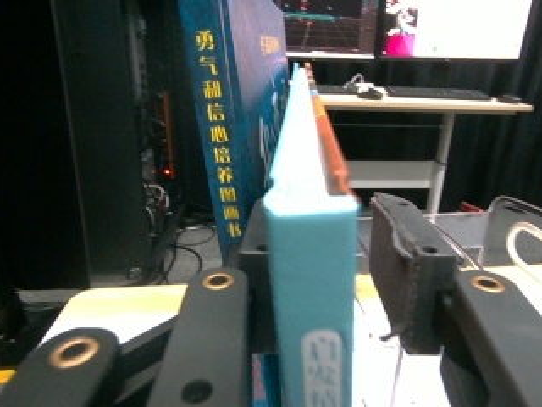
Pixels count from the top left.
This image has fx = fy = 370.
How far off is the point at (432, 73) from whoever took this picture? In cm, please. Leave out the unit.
184.7
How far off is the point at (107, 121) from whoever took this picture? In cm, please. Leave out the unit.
136.1
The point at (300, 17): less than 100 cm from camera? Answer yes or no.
no
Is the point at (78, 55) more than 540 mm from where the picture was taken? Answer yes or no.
yes
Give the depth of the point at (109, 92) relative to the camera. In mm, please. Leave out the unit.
1322
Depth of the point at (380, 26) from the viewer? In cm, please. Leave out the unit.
158.1
